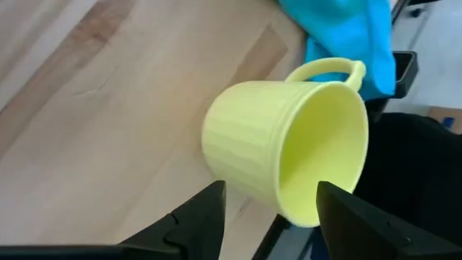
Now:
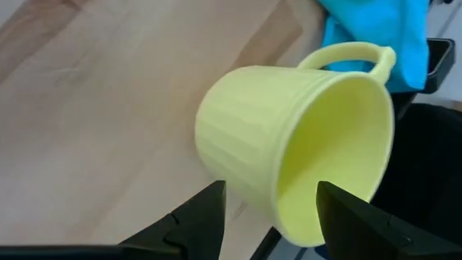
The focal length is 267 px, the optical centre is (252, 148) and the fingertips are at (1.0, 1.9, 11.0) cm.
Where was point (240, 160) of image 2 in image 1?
[245, 160]
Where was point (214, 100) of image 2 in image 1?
[217, 111]
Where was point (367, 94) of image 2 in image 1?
[344, 100]
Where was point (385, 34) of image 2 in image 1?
[357, 50]
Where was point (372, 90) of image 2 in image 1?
[349, 96]
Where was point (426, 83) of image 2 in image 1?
[395, 89]
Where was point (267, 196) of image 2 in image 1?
[272, 189]
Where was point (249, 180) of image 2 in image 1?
[254, 176]
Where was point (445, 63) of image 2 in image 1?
[410, 72]
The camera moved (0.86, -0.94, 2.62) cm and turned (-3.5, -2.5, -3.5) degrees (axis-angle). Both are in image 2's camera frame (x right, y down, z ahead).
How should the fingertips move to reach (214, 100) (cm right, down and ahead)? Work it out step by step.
Match in image 1: (217, 111)
Lens distortion: small
Corrected for the turn = (217, 111) rotated by (3.5, 2.5, 3.5) degrees = (231, 93)
Parallax in x = 231 - 214 = 17 px
Pixels from centre = 231 - 252 = -21 px
Depth = (focal length * move right - pixels from centre * move ahead) / parallax = (267 * 0.86 - (-21) * 2.62) / 17 = (229.62 - (-55.02)) / 17 = 284.64 / 17 = 16.7 cm
Right of the camera = (x - centre x) * depth / focal length = (214 - 252) * 16.7 / 267 = -2.4 cm
Down from the camera = (y - centre y) * depth / focal length = (100 - 148) * 16.7 / 267 = -3.0 cm
From the fingertips = (right, down, depth) - fingertips = (-2.4, -3.0, 16.7) - (1.0, 1.9, 11.0) = (-3.4, -4.9, 5.7) cm
Between the fingers? no
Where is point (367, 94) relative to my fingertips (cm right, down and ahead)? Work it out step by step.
Match in image 1: (344, 100)
Lens distortion: small
Corrected for the turn = (344, 100) rotated by (3.5, 2.5, 3.5) degrees = (362, 88)
Parallax in y = 88 - 94 = -6 px, too small to triangulate
Depth by eye: about 13.1 cm
Right of the camera = (x - centre x) * depth / focal length = (367 - 252) * 13.1 / 267 = 5.6 cm
Down from the camera = (y - centre y) * depth / focal length = (94 - 148) * 13.1 / 267 = -2.6 cm
From the fingertips = (right, down, depth) - fingertips = (5.6, -2.6, 13.1) - (1.0, 1.9, 11.0) = (4.6, -4.5, 2.1) cm
Between the fingers? no
